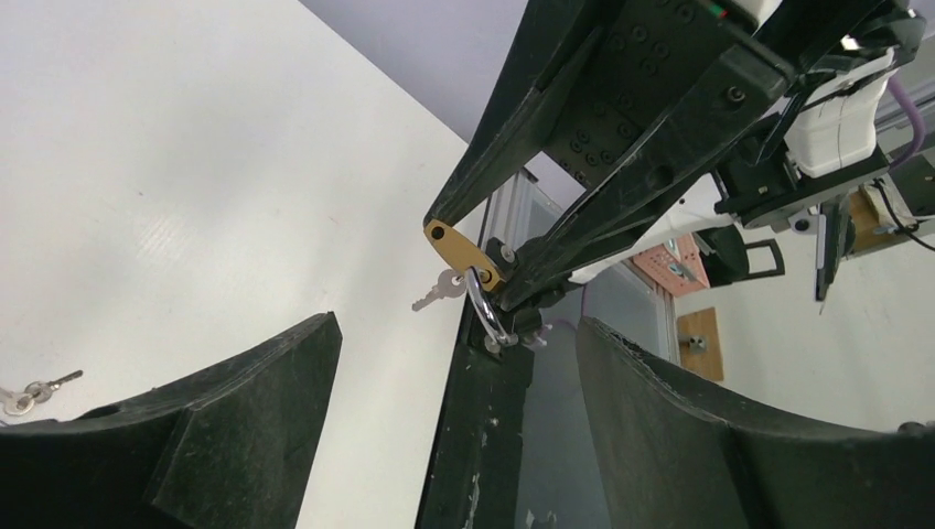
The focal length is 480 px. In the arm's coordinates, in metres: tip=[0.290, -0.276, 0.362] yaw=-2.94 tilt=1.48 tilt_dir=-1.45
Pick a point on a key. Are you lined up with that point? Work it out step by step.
Key: pixel (40, 390)
Spot straight below the gripper: (182, 464)
Offset right in the picture ≈ -0.106 m
Offset up in the picture ≈ 0.037 m
Picture right, in the arm's axes = (cos(yaw), sin(yaw)) = (cos(-2.94), sin(-2.94)) = (-0.980, -0.200)
Picture up, in the arm's axes = (-sin(yaw), cos(yaw)) = (0.200, -0.980)
Move = offset right × picture right + offset up × picture up = -0.106 × (-0.980, -0.200) + 0.037 × (0.200, -0.980) = (0.111, -0.015) m
Target = tip + move = (0.290, -0.276) + (0.111, -0.015) = (0.401, -0.291) m
Distance to move = √(0.111² + (-0.015)²) = 0.112 m
Lined up (within 0.02 m)? 0.112 ≥ 0.02, so no
